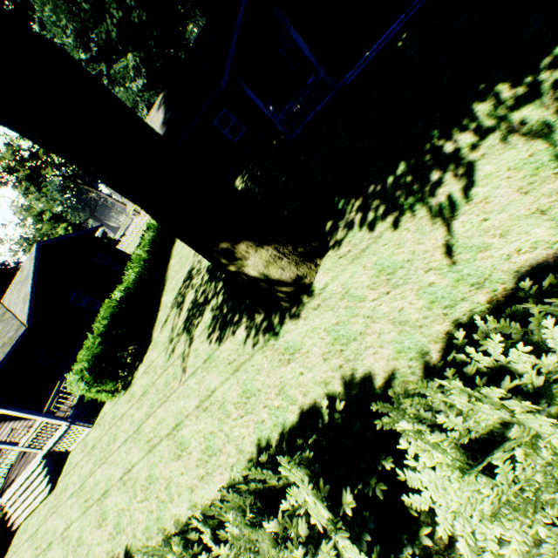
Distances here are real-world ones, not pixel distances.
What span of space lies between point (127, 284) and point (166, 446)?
34.5 ft

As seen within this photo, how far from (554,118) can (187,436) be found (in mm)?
9639

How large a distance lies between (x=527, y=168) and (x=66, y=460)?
19875 mm

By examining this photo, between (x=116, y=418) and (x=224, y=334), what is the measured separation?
7.19m

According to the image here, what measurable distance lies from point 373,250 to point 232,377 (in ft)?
14.9

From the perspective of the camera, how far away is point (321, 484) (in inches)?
112

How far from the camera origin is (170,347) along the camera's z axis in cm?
1105

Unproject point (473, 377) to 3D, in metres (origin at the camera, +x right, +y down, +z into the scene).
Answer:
(1.89, 0.95, 2.71)

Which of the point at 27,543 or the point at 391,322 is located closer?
the point at 391,322

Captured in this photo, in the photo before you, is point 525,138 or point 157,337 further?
point 157,337

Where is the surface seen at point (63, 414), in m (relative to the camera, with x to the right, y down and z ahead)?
(-11.16, 7.01, 14.43)

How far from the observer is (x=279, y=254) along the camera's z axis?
608cm

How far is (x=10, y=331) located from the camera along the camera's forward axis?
1411 centimetres

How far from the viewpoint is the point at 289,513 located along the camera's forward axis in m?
3.00

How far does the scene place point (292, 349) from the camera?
5922 millimetres

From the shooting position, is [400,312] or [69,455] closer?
[400,312]

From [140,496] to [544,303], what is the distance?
374 inches

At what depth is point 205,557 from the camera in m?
3.32

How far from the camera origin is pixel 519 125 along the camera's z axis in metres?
4.64

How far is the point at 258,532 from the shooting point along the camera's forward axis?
2.94 m

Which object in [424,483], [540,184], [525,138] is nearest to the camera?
[424,483]

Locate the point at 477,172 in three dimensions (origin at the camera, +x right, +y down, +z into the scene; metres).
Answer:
(3.39, -1.83, 4.77)

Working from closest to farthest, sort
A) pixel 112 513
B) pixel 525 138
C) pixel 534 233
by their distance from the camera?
1. pixel 534 233
2. pixel 525 138
3. pixel 112 513
